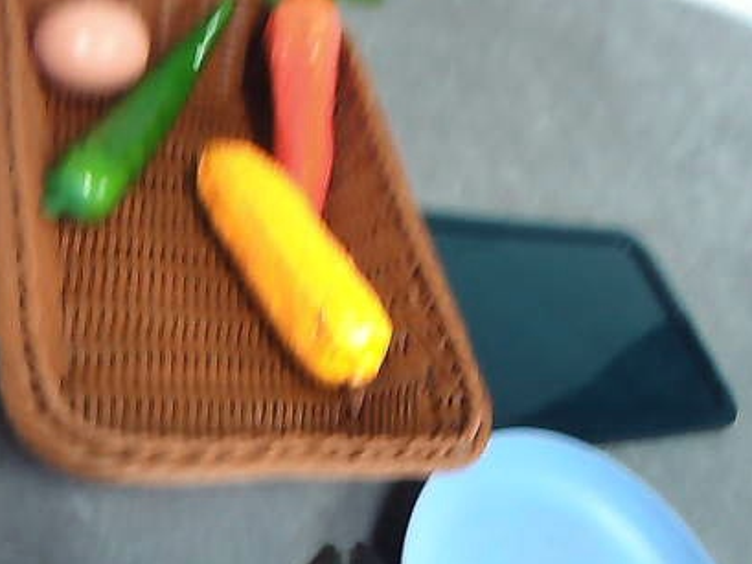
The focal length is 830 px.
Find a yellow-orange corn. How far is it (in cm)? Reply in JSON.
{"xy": [291, 263], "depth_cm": 37.1}
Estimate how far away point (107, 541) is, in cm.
32.1
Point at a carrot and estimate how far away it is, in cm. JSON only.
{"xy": [302, 72], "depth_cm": 43.1}
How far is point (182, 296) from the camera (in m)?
0.386
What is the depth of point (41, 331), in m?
0.281
